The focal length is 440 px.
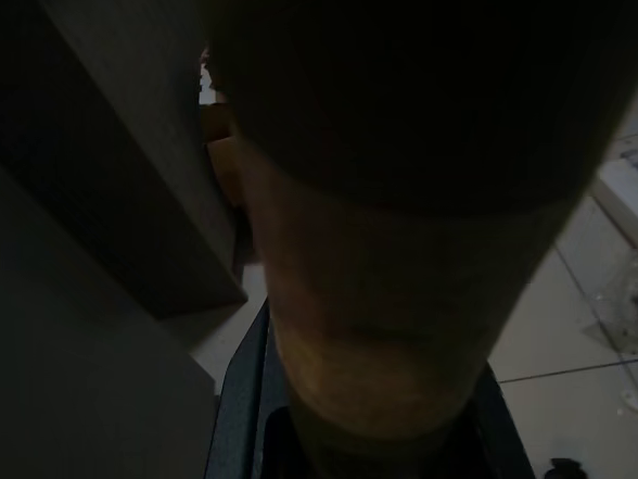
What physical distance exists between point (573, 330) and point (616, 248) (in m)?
0.214

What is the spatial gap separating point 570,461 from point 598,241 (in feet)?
1.493

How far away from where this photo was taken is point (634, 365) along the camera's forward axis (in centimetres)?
72.7

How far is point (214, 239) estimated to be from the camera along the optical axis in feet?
3.176

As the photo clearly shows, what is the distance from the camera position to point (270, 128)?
4.0cm

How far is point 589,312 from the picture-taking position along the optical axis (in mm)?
806

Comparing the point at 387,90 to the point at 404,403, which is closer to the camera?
the point at 387,90

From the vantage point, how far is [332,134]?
0.037 metres

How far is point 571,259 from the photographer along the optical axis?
0.885 meters

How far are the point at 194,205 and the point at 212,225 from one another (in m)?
0.072

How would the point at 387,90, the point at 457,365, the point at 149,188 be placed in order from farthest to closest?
the point at 149,188 > the point at 457,365 > the point at 387,90

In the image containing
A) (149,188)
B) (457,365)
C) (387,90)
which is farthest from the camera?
(149,188)

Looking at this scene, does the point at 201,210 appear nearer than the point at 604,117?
No

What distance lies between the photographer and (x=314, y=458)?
0.069m

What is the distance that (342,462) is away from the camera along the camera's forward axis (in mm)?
67

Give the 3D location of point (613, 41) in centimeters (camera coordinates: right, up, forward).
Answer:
(2.4, 1.6, 3.5)

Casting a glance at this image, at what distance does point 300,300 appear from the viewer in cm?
5.3

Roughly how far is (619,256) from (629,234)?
0.049m

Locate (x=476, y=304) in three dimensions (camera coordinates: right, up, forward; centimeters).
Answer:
(1.7, -0.7, 4.7)

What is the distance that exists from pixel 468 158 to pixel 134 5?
1012 millimetres

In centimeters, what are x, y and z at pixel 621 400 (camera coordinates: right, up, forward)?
(48.7, -25.9, 70.1)

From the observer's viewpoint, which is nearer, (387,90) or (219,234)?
(387,90)
